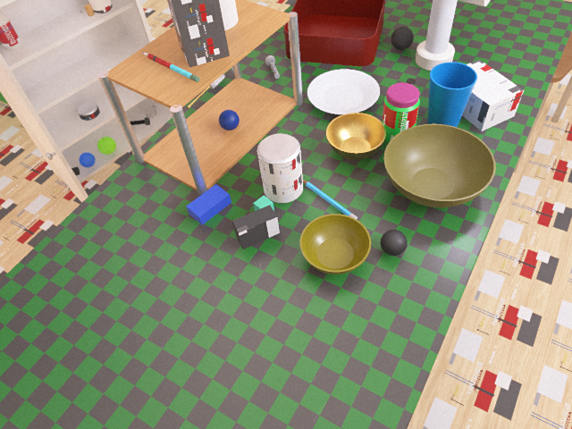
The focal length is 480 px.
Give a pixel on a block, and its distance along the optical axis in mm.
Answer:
[208,204], 863 mm

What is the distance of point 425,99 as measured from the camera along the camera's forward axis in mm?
1029

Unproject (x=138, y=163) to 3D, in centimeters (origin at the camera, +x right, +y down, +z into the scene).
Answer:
(-29.9, -10.5, 97.6)

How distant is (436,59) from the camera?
3.482 feet

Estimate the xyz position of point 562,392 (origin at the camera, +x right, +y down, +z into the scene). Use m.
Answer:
(0.805, 0.519, 1.395)

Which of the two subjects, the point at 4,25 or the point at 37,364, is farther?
the point at 4,25

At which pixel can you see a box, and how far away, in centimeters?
(256,227), 79.5 centimeters

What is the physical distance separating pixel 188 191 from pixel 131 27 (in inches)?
54.24

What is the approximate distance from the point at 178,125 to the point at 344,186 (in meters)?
0.32

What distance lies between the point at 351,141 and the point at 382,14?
0.39 m

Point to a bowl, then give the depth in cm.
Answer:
[356, 135], 96.7 cm

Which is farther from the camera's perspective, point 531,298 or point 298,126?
point 531,298

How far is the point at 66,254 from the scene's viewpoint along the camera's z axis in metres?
0.85

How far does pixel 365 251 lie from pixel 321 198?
0.15 metres

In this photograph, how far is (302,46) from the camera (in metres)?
1.12

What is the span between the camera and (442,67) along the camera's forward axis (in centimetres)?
92.1

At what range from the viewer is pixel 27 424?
0.67 meters

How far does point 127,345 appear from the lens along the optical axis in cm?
72.9

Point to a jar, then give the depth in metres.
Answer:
(399, 109), 0.879 metres

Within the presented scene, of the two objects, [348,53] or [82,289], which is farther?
[348,53]

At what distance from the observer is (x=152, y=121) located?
2283 millimetres
